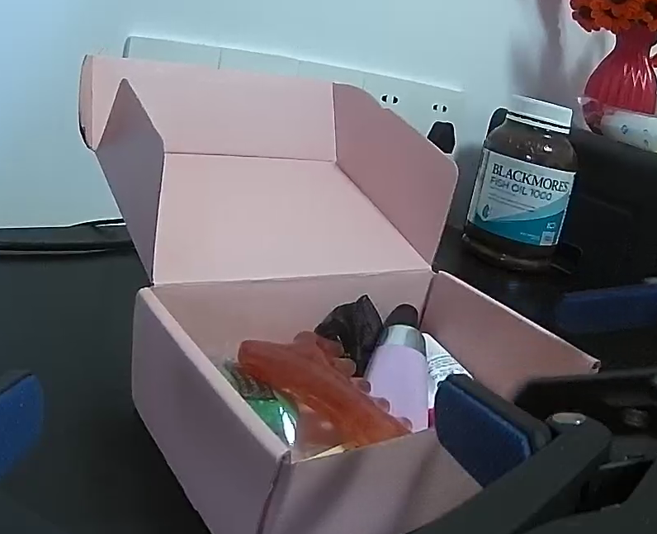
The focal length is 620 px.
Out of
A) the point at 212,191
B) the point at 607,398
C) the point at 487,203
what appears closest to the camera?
the point at 607,398

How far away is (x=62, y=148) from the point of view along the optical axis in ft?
1.512

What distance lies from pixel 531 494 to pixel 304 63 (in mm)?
552

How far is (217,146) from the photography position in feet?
1.189

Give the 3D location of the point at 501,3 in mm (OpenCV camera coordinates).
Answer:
(236, -337, 734)

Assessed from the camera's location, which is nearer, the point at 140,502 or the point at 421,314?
the point at 140,502

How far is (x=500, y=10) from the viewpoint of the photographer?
737mm

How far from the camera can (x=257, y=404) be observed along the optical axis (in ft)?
0.802

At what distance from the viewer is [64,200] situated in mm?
476

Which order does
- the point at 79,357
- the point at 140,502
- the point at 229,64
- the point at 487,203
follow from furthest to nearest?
1. the point at 487,203
2. the point at 229,64
3. the point at 79,357
4. the point at 140,502

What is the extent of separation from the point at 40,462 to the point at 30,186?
12.11 inches

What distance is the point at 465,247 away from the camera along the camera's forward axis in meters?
0.625

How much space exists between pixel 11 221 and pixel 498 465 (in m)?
0.452

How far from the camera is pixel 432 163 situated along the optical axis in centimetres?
34.9

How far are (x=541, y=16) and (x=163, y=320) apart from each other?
2.545ft

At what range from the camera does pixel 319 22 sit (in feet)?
1.884

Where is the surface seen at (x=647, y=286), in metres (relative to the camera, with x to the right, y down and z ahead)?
(0.143, 0.010, 0.249)

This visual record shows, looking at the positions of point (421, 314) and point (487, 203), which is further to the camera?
point (487, 203)

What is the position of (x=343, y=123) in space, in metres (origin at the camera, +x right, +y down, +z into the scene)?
(0.011, -0.096, 0.409)

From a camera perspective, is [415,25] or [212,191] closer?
[212,191]

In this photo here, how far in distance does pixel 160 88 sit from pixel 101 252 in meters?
0.150

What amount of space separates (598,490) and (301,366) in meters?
0.179

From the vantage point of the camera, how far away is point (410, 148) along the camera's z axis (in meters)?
0.363
